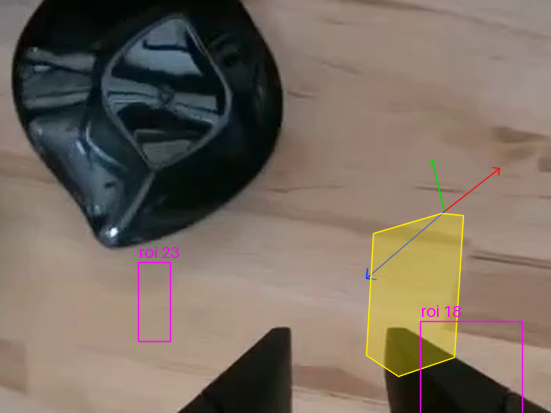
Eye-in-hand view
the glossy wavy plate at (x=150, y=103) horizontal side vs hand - Left.
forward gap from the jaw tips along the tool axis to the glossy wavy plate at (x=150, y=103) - 78 millimeters.
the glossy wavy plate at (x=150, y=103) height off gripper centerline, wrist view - Up 45 millimeters.
